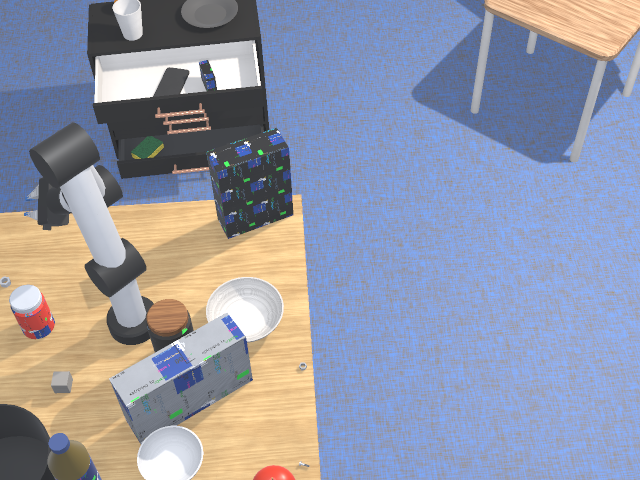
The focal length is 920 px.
- camera-to-box at (x=251, y=182) distance (feet): 6.0
- camera-to-spot at (x=499, y=97) distance (feet): 10.5
- the bowl at (x=170, y=454) distance from the jar at (x=31, y=312) (feet): 1.2
- the box at (x=251, y=182) ↔ the spot at (x=331, y=470) distance (feet): 3.0
